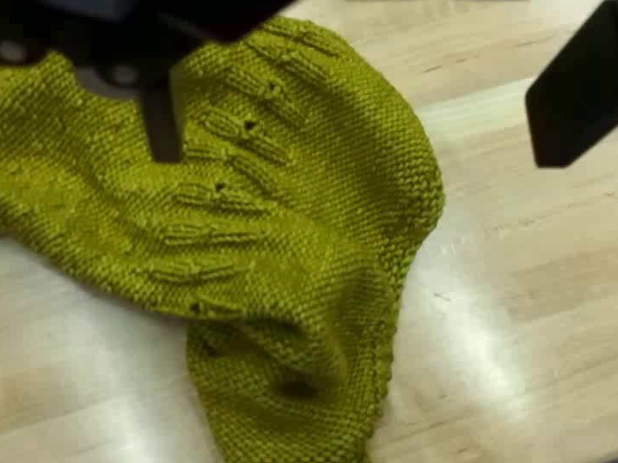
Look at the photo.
cloth position in the image	(148, 183)
camera depth of the surface at (177, 377)	0.323m
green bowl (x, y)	Green bowl not found
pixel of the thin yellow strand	Not in view
